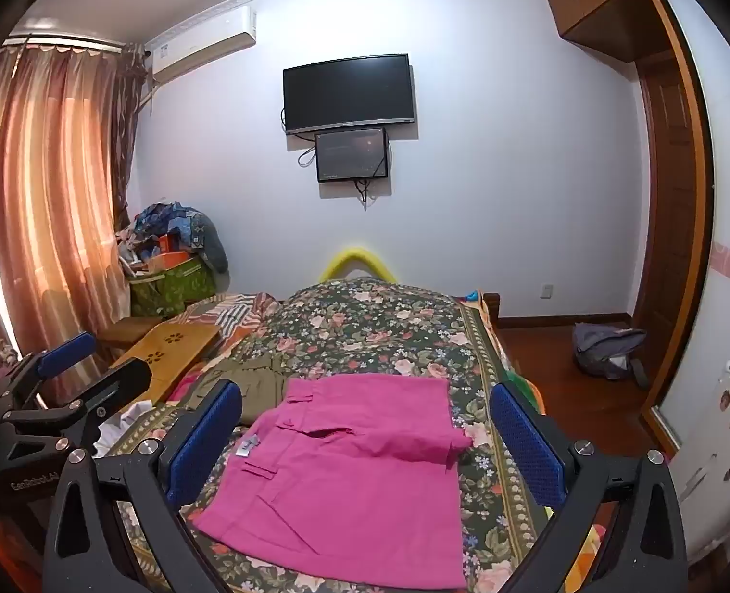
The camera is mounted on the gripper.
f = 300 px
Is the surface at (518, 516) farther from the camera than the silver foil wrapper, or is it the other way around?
no silver foil wrapper visible

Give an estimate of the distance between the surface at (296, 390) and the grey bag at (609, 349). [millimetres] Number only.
1500

